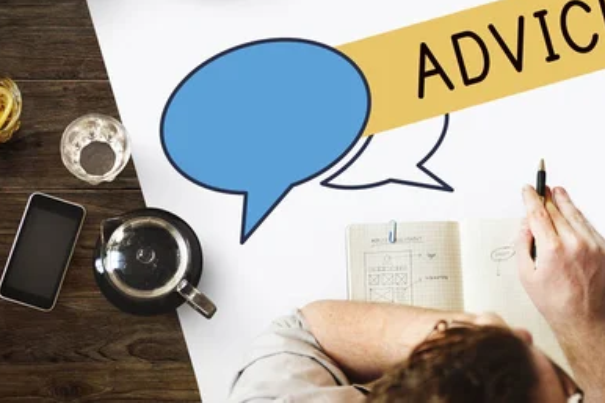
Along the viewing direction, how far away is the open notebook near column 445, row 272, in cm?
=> Roughly 148.0 centimeters from the viewpoint.
